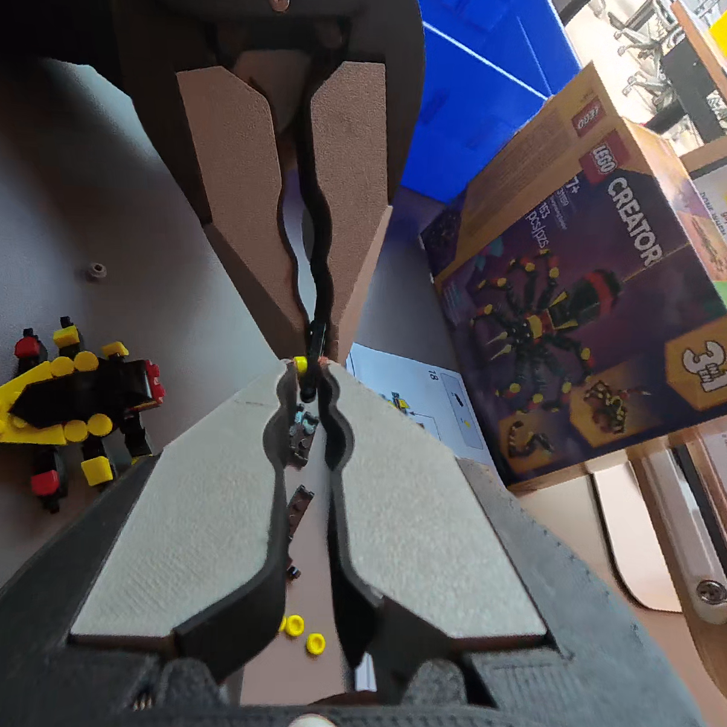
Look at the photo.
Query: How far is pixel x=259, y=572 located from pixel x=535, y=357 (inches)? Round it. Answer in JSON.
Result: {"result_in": 10}
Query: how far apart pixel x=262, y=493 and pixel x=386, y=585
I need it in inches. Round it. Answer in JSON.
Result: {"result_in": 1}
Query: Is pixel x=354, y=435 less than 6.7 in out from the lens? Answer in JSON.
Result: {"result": true}
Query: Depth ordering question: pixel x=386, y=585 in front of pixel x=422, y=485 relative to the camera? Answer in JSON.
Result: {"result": true}
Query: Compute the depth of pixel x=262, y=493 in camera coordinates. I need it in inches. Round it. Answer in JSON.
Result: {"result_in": 3}
